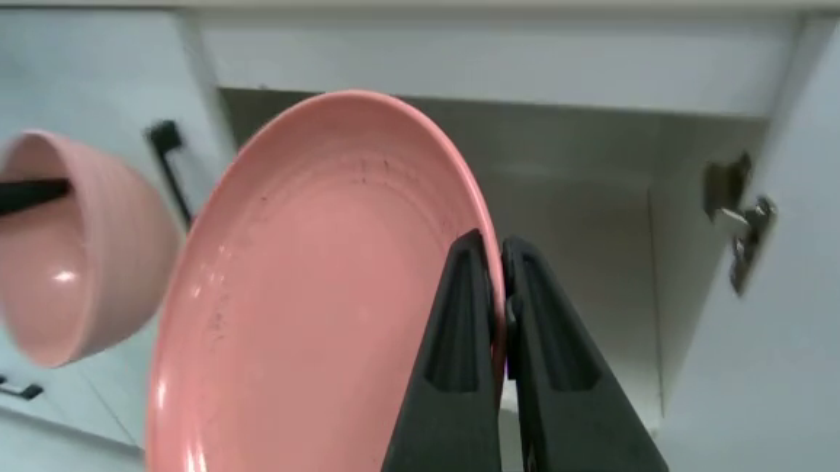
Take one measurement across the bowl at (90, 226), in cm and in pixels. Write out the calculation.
True size ≈ 13.9 cm
Opposite edges: (90, 147), (90, 355)
Size in the image = 355 - 147 = 208 px
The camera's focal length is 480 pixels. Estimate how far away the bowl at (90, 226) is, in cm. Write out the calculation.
Depth = focal length × true size / size in the image = 480 × 13.9 / 208 = 32.1 cm
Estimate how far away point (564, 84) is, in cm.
27.5
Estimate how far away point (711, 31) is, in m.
0.235
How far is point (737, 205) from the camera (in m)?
0.296
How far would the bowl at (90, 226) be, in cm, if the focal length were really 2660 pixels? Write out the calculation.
Depth = focal length × true size / size in the image = 2660 × 13.9 / 208 = 177.8 cm
